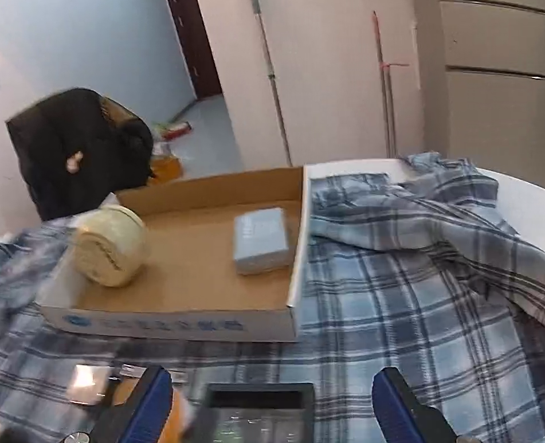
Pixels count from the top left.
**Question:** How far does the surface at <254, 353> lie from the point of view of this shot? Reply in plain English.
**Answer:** Roughly 23.5 cm from the viewpoint.

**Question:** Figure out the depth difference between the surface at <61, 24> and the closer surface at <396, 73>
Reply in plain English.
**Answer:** Just about 55.8 cm.

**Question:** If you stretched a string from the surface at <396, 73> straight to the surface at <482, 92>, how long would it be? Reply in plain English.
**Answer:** I'd say 51.5 cm.

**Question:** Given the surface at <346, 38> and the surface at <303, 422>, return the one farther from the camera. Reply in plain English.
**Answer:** The surface at <346, 38> lies farther out.

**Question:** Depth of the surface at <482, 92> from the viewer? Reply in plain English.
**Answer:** That's 101.0 cm.

